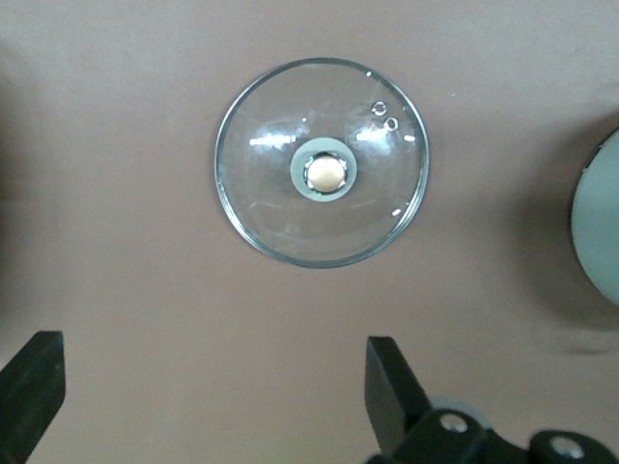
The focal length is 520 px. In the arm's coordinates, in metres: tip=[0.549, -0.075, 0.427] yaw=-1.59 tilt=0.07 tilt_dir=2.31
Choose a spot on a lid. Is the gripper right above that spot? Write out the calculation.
Lid: pixel (321, 151)
Where the gripper would land: (258, 173)
Offset right in the picture ≈ 0.067 m
Offset up in the picture ≈ 0.029 m
Picture right, in the arm's axes = (cos(yaw), sin(yaw)) = (cos(-1.59), sin(-1.59)) = (-0.019, -1.000)
Picture up, in the arm's axes = (-sin(yaw), cos(yaw)) = (1.000, -0.019)
Move = offset right × picture right + offset up × picture up = 0.067 × (-0.019, -1.000) + 0.029 × (1.000, -0.019) = (0.028, -0.068) m
Goal = tip + move = (0.549, -0.075) + (0.028, -0.068) = (0.577, -0.143) m
Length of the move = √(0.028² + (-0.068)²) = 0.074 m
Lined up (within 0.02 m)? 0.074 ≥ 0.02, so no
